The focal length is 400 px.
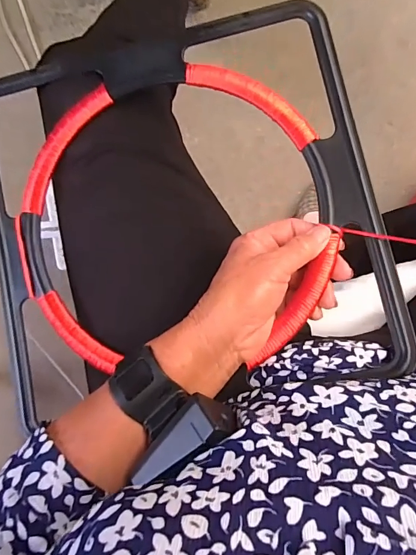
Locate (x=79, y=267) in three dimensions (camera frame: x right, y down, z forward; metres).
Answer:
(-0.121, -0.010, 0.398)

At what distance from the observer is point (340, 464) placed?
0.19 metres

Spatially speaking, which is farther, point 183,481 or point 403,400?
point 403,400

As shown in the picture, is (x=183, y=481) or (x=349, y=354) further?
(x=349, y=354)

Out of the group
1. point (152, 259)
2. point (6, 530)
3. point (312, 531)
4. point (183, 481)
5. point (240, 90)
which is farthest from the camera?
point (152, 259)

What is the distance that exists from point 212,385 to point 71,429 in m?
0.10

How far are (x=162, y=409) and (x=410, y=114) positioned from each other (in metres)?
0.73

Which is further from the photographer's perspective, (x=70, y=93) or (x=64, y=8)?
(x=64, y=8)

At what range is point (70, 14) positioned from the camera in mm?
760

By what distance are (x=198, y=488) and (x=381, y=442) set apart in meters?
0.10

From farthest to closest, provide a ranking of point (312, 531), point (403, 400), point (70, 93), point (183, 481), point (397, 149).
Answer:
point (397, 149) > point (70, 93) > point (403, 400) > point (183, 481) > point (312, 531)

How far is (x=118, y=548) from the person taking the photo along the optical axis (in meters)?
0.17

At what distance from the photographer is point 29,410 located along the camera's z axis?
368mm

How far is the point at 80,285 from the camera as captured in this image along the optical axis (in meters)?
0.40

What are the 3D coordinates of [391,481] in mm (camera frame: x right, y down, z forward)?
(86, 95, 177)

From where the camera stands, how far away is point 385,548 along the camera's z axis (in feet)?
0.49

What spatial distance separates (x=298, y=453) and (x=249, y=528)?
0.05m

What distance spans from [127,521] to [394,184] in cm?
73.0

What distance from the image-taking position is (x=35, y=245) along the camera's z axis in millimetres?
381

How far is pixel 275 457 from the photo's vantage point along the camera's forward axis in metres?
0.20

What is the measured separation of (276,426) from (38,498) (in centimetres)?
15.5

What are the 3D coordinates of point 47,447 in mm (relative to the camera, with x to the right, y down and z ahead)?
(-103, 111, 277)

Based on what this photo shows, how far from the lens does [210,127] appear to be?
74.8 cm
